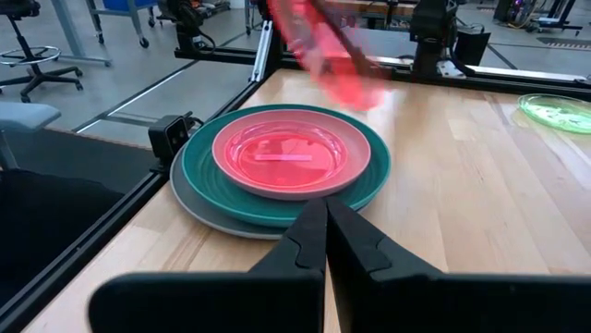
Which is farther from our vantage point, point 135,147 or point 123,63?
point 123,63

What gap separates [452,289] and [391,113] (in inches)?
22.31

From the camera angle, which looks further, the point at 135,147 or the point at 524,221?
the point at 135,147

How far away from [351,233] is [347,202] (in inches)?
9.60

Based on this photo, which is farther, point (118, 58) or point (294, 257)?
point (118, 58)

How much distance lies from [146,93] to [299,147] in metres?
2.999

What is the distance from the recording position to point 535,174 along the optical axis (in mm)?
413

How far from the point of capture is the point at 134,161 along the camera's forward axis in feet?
6.572

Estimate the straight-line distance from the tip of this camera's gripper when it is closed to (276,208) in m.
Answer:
0.213

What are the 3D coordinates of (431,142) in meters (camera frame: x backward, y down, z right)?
(-0.477, -0.040, 0.220)

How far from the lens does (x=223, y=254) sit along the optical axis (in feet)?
0.956

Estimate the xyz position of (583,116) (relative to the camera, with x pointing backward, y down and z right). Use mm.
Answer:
(-565, -98, 549)

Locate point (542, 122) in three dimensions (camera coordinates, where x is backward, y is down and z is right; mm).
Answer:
(-542, -83, 454)

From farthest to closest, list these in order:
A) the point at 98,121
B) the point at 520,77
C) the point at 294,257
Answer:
the point at 98,121, the point at 520,77, the point at 294,257

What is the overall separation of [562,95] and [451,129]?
35.8cm

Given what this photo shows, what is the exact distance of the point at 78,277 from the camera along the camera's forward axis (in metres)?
0.267

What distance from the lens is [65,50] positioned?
3.711 m

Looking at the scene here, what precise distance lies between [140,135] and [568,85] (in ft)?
7.919

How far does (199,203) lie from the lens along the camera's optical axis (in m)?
0.321

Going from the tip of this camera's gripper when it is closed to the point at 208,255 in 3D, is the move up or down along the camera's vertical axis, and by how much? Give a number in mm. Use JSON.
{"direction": "down", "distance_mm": 66}

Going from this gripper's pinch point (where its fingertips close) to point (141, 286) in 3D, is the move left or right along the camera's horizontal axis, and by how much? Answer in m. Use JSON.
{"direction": "left", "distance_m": 0.029}

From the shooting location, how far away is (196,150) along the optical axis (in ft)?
1.271

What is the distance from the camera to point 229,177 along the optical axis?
331mm

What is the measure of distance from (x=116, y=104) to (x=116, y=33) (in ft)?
9.562

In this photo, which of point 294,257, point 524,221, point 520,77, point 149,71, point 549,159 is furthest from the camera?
point 149,71

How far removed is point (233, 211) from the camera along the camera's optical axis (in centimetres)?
29.0

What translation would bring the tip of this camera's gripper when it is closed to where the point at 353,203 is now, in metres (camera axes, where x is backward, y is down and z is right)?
(-0.202, 0.018, 0.051)
